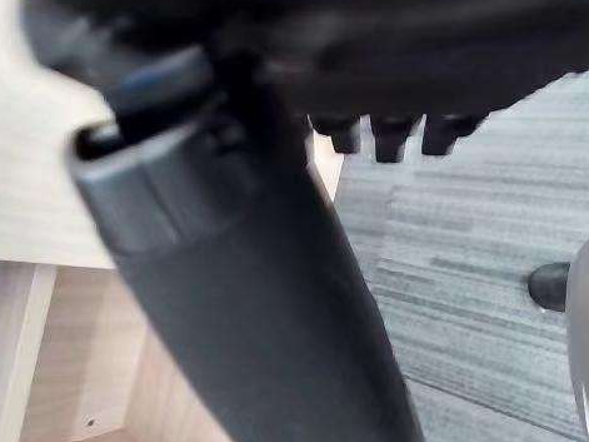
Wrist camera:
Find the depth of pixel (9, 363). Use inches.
It's roughly 14 inches from the lens.
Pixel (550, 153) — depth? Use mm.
Somewhere near 524 millimetres.
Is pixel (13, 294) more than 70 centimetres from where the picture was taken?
nope
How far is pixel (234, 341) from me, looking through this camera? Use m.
About 0.05 metres.
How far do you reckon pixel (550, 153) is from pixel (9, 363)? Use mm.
approx 690 millimetres
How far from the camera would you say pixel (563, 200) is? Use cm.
51 centimetres from the camera.
